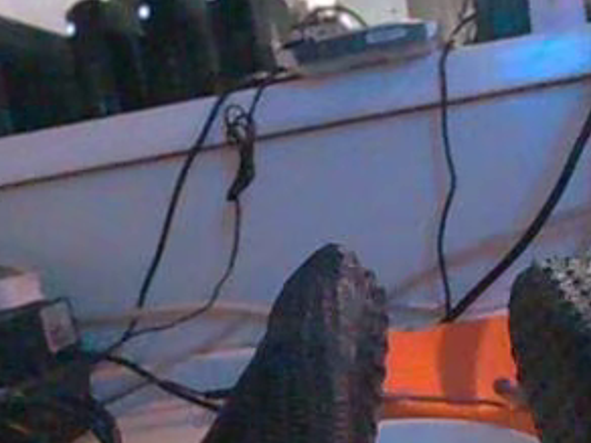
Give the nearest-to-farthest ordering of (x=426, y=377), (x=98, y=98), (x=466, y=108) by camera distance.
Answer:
1. (x=426, y=377)
2. (x=466, y=108)
3. (x=98, y=98)

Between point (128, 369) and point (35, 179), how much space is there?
0.545 ft

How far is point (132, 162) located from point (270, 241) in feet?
0.401

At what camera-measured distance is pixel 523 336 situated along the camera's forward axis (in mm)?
96

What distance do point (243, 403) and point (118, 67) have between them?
67.8 cm

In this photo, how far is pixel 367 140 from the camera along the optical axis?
0.601 meters

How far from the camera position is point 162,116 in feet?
2.044

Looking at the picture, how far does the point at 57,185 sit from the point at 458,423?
0.462m

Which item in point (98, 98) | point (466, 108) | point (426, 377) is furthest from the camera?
point (98, 98)

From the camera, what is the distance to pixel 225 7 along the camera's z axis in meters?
0.667

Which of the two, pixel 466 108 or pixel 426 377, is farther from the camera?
pixel 466 108

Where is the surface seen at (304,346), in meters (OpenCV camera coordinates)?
(0.001, 0.012, 0.078)

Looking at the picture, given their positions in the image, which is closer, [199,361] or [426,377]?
[426,377]

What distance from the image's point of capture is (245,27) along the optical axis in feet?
2.143

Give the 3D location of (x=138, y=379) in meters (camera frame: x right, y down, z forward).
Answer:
(-0.117, 0.122, 0.636)

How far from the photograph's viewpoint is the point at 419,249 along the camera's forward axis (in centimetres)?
59.8

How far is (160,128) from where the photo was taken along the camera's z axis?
0.625 meters

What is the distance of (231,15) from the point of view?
0.663 metres

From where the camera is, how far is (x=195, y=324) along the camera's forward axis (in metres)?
0.641

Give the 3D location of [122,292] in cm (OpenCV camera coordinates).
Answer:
(-13.3, 5.7, 65.7)

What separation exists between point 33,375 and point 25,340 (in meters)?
0.025

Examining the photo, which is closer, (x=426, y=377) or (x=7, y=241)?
(x=426, y=377)

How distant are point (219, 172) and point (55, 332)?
0.548 feet
